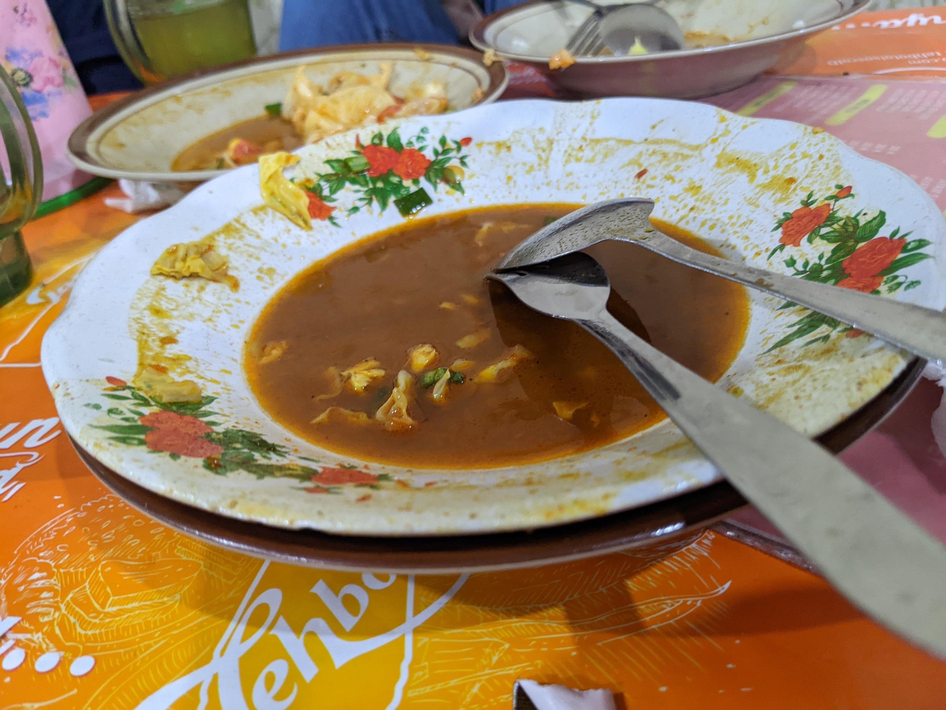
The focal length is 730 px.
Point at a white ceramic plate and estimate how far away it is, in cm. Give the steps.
Pixel: (246, 96)
Opposite edges: (68, 146), (499, 66)
Size in pixels = sqrt((499 - 68)**2 + (146 - 66)**2) = 438 px
Real size ~ 24.1 cm
Depth = focal length * real size / size in pixels = 730 * 24.1 / 438 = 40.2 cm
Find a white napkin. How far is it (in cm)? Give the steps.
Pixel: (145, 196)
Opposite edges: (105, 200), (186, 193)
Size in pixels = sqrt((186 - 105)**2 + (200 - 193)**2) = 81 px
Real size ~ 3.9 cm
Depth = focal length * real size / size in pixels = 730 * 3.9 / 81 = 35.1 cm
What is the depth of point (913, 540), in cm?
11.8
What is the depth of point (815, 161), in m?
0.225
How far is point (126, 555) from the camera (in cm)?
19.3
